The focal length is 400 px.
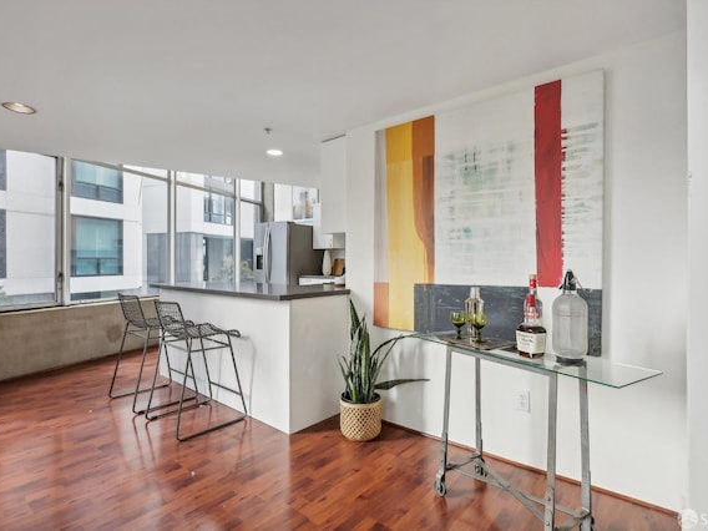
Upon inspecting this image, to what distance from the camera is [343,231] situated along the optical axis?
335 cm

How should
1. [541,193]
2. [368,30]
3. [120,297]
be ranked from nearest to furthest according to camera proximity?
[368,30] → [541,193] → [120,297]

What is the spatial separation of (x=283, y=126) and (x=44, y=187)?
3118 mm

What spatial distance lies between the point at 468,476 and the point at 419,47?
2.20 m

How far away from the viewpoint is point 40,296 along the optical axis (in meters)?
4.42

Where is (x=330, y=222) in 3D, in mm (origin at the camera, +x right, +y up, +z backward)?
(-197, 372, -3451)

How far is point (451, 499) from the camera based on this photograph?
1987mm

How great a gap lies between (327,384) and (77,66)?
2463 mm

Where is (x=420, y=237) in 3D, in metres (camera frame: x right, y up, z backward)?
(0.45, 0.19, -2.68)

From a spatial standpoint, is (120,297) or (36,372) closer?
(120,297)

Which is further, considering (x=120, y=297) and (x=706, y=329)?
(x=120, y=297)

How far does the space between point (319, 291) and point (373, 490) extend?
1378 millimetres

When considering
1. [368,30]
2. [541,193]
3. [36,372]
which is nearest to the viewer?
[368,30]

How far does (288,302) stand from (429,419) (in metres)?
1.24

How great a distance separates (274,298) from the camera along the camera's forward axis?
275 centimetres

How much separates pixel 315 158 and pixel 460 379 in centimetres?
262

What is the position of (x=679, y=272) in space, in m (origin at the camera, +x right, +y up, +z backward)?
(1.49, -0.03, -1.79)

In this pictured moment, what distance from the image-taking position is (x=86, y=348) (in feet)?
15.3

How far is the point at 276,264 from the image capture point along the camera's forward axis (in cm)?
547

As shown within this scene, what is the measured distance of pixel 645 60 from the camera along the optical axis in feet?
6.12

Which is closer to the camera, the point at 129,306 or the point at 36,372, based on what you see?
the point at 129,306

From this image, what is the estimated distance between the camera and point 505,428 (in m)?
2.32

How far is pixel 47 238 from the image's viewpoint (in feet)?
14.5
